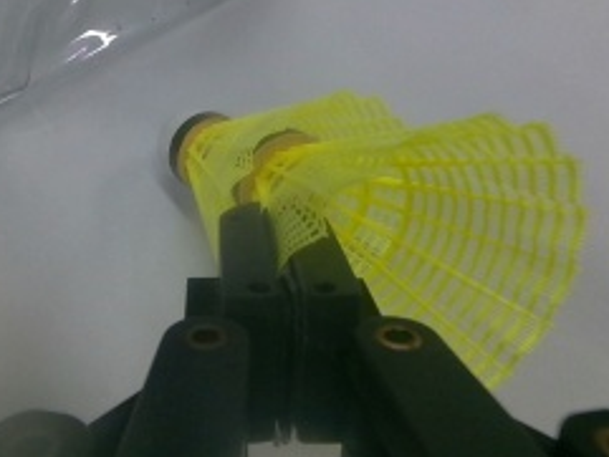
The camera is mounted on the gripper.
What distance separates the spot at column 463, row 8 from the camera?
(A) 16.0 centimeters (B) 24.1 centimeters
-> (B) 24.1 centimeters
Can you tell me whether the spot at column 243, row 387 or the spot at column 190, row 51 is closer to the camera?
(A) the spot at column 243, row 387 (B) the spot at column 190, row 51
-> (A) the spot at column 243, row 387
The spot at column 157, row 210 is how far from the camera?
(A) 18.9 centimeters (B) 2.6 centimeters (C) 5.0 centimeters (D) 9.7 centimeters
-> (A) 18.9 centimeters
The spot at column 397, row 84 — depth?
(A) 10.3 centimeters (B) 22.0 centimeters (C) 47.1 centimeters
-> (B) 22.0 centimeters
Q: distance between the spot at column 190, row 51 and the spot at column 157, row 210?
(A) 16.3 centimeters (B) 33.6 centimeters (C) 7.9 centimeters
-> (C) 7.9 centimeters
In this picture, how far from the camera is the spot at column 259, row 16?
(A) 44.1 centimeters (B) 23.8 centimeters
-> (B) 23.8 centimeters
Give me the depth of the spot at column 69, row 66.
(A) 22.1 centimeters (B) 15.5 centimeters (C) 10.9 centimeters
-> (A) 22.1 centimeters
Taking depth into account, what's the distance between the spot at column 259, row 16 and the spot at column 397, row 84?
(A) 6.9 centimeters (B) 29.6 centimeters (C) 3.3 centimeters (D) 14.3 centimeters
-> (A) 6.9 centimeters
